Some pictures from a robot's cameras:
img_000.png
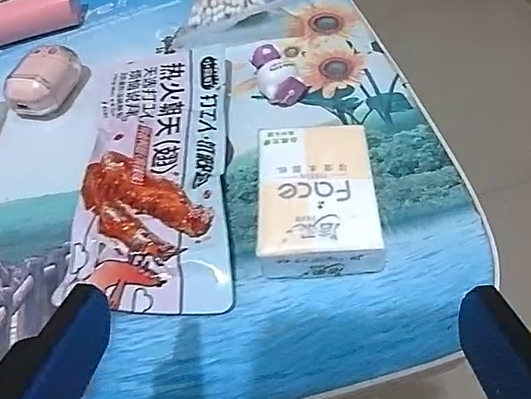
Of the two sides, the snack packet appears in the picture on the left.
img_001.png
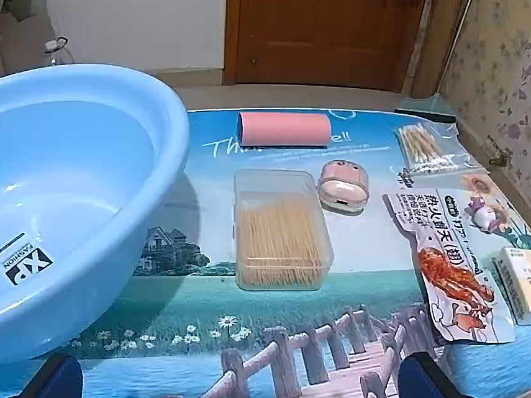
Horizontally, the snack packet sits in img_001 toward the right.
